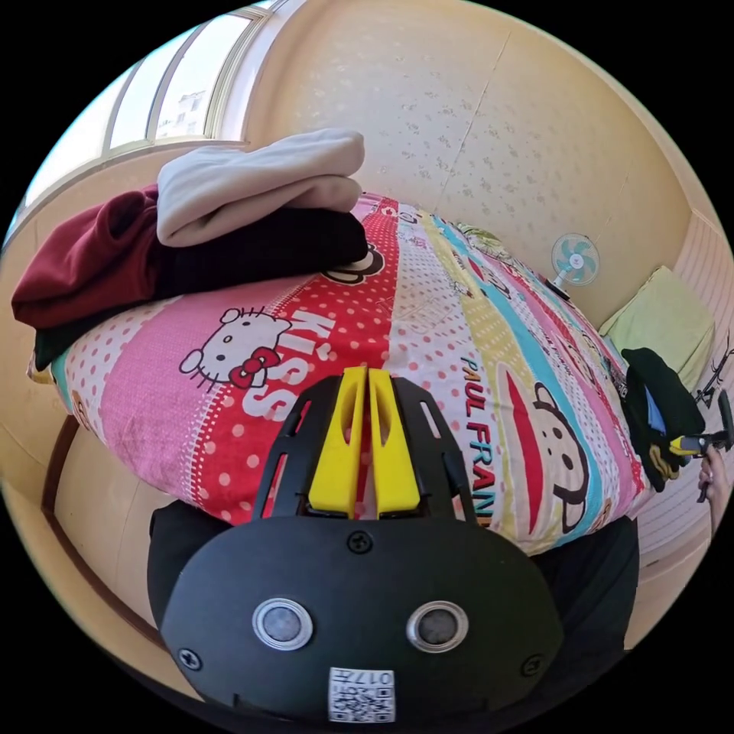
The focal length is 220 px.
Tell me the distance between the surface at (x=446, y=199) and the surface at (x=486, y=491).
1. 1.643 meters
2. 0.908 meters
1
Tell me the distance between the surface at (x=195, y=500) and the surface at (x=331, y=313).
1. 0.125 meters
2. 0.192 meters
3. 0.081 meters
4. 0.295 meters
2
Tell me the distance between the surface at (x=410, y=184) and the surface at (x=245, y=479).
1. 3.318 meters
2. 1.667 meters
2
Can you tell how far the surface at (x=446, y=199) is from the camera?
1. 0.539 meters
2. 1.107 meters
2
